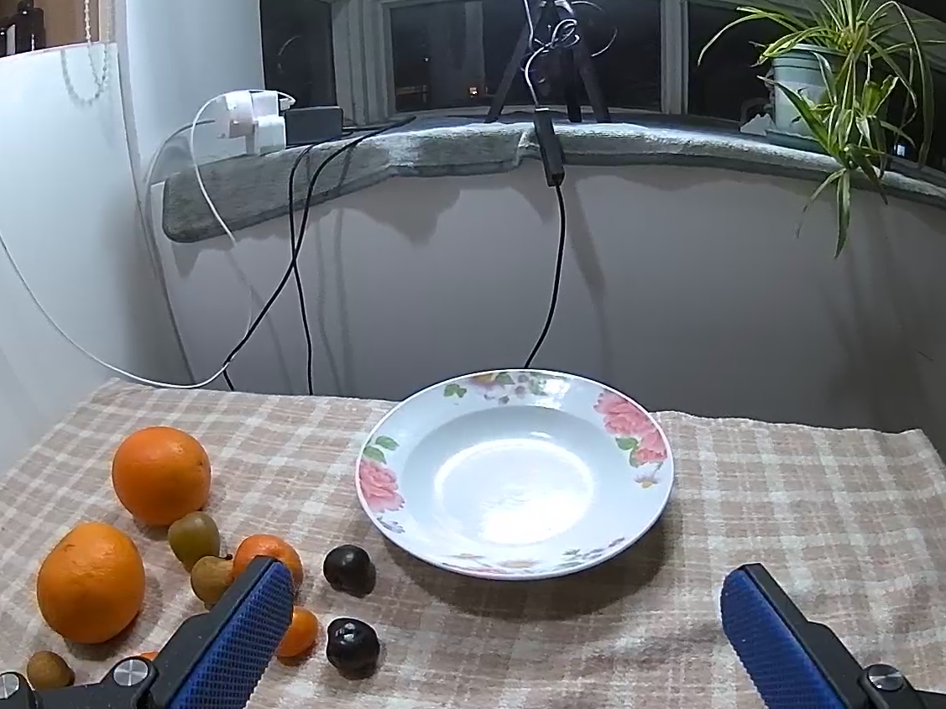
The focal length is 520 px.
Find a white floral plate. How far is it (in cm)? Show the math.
Location: (502, 476)
Endpoints: (357, 474), (672, 474)
Size in pixels = 672 - 357 = 315 px
Physical size ≈ 17.2 cm
Depth = focal length × physical size / size in pixels = 520 × 17.2 / 315 = 28.4 cm
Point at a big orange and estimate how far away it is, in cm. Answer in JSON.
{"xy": [162, 468], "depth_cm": 26.2}
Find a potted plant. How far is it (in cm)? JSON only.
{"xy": [843, 94], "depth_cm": 27.7}
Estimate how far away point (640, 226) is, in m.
0.429
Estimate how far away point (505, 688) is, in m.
0.203
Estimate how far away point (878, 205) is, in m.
0.362
